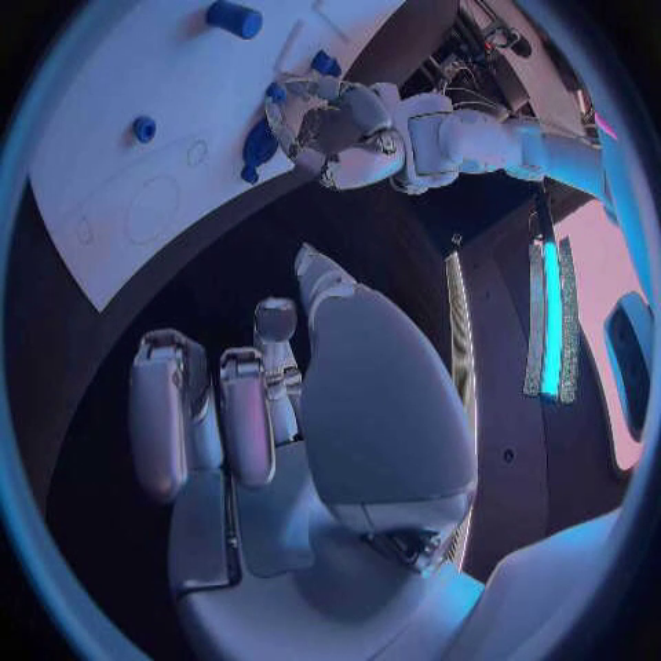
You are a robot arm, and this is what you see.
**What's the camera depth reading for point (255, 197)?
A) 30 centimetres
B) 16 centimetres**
A)

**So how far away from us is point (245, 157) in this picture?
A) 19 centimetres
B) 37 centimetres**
A)

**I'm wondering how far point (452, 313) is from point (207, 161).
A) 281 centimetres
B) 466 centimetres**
A)

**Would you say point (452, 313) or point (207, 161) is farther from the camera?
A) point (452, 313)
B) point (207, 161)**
A)

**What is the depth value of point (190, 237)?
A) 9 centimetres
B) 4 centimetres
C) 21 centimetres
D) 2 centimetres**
C)

